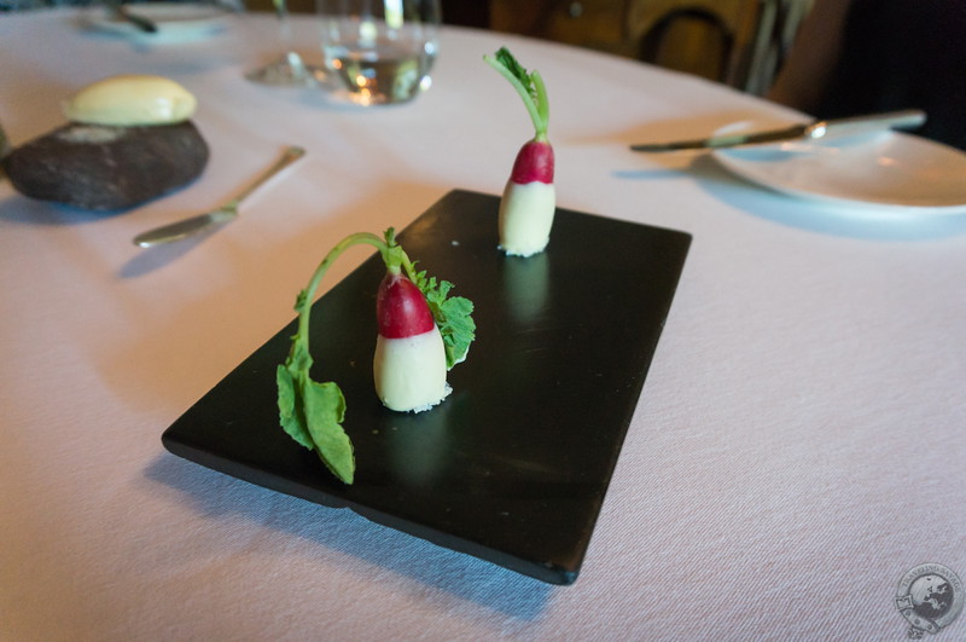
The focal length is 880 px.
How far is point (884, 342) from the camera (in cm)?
39.2
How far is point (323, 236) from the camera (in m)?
0.46
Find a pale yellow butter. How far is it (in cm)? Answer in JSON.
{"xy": [132, 102], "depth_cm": 48.6}
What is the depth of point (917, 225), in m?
0.48
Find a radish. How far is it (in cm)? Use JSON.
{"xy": [396, 358], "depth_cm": 31.4}
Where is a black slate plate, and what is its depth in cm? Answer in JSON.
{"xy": [499, 400], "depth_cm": 32.9}
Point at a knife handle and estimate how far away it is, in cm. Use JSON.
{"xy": [868, 123], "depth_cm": 53.0}
